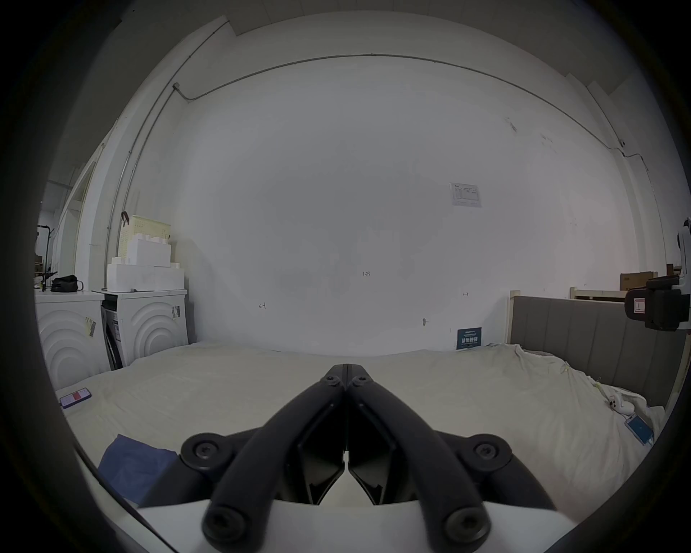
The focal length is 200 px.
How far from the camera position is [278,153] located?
4.040 feet

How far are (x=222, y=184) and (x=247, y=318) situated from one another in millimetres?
1030

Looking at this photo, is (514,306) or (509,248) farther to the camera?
(509,248)

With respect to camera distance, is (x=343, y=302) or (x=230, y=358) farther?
(x=343, y=302)

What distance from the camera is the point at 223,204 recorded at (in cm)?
126.1

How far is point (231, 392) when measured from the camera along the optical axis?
1.903 ft

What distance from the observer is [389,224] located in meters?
1.159

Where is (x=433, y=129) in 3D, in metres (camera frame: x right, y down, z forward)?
(0.639, -1.081, 1.141)

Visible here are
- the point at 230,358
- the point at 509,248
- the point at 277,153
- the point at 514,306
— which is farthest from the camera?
the point at 277,153

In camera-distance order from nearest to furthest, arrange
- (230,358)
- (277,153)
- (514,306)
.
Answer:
1. (230,358)
2. (514,306)
3. (277,153)

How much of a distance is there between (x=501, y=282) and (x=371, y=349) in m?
0.954

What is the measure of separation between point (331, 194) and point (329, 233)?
0.251m

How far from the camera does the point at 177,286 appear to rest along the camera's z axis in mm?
1108

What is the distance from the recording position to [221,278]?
124.3cm

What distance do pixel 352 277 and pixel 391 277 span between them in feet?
0.732

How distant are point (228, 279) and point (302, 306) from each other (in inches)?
22.18

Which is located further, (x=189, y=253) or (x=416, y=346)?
(x=189, y=253)

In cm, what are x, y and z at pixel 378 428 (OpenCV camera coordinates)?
(1.2, 5.6, 6.1)

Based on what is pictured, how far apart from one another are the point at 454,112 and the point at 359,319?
69.05 inches

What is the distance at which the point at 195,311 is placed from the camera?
125.7 centimetres

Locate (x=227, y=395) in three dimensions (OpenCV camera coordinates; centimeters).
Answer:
(-41.4, 41.3, 55.6)

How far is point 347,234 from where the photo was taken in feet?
3.863

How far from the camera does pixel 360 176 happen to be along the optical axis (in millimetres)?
1179
